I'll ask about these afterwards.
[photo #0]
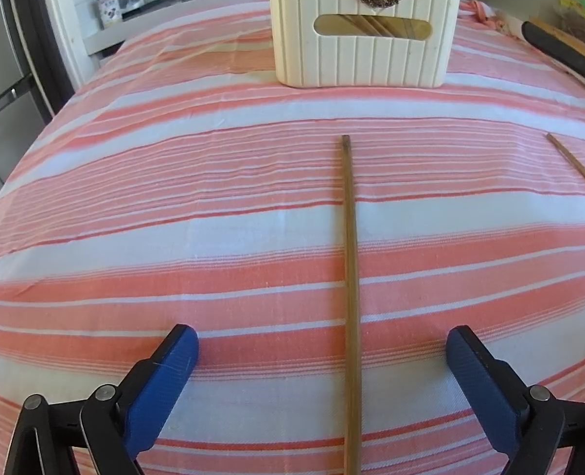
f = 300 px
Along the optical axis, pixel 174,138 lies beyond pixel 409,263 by 7.5 centimeters.
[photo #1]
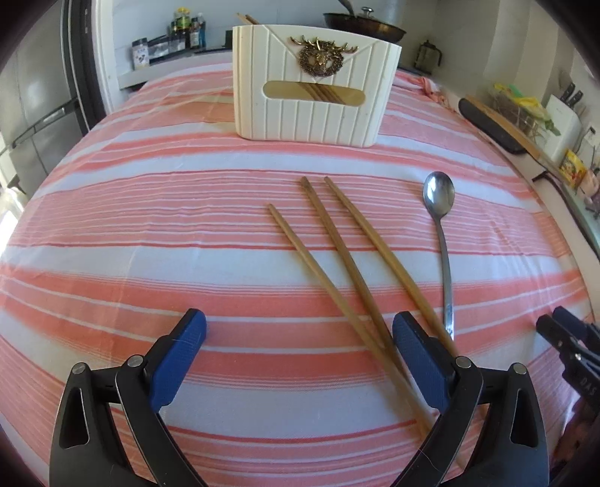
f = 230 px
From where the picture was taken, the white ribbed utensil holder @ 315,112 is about 19.5 centimeters away.
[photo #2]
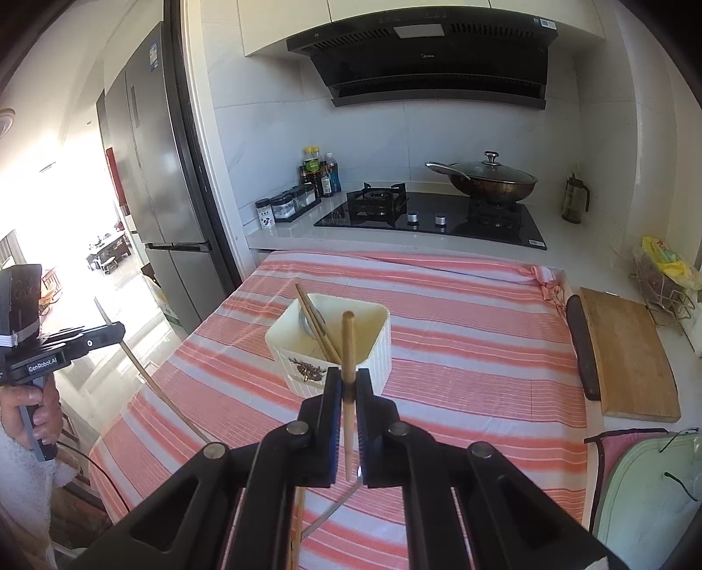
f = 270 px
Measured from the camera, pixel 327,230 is 83.7 centimeters away.
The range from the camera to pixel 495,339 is 45.5 centimeters.
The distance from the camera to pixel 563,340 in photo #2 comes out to 40.8 centimeters.
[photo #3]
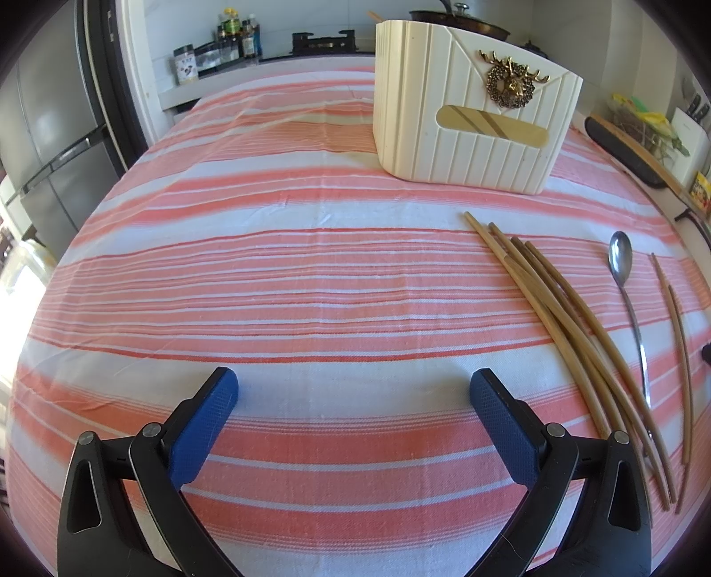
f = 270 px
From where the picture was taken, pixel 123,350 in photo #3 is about 11.0 centimeters away.
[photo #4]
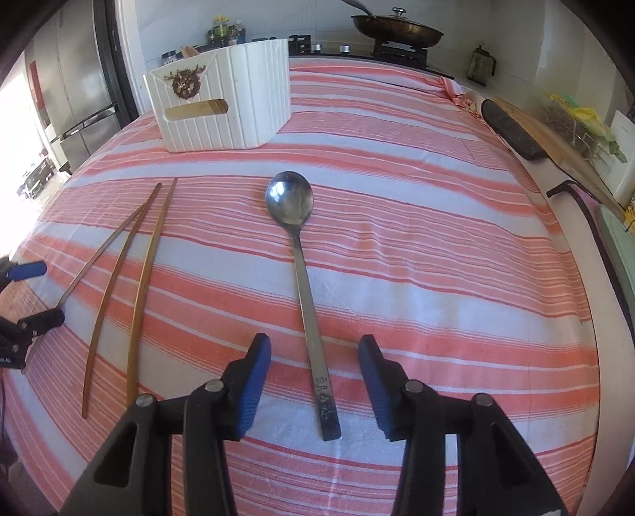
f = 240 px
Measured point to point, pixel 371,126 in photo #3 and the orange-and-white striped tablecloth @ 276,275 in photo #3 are 22.1 centimeters apart.
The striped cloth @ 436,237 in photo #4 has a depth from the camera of 16.5 centimeters.
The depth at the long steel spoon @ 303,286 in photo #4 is 14.5 centimeters.
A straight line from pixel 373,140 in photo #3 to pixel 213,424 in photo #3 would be 25.8 centimeters long.
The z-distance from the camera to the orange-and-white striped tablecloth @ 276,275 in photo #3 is 13.9 centimeters.
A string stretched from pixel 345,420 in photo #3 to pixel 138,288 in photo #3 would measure 14.7 centimeters.
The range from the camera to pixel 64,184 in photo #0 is 18.9 centimeters.
